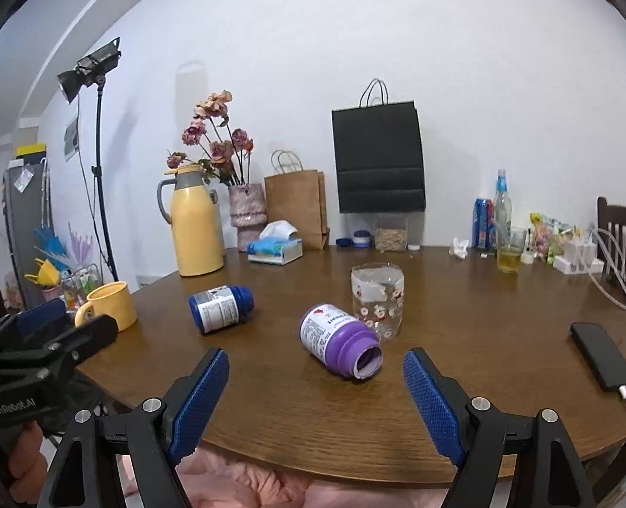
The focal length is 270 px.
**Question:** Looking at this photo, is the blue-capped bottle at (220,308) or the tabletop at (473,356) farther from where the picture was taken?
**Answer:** blue-capped bottle

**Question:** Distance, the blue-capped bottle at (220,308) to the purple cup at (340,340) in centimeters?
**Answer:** 20.5

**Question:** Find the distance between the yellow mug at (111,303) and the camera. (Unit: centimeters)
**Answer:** 38.6

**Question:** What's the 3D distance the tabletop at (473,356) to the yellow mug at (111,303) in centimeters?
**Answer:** 58.8

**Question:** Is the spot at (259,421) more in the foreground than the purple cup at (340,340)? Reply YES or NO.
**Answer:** YES

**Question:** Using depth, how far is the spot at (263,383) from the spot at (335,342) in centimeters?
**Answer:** 9.8

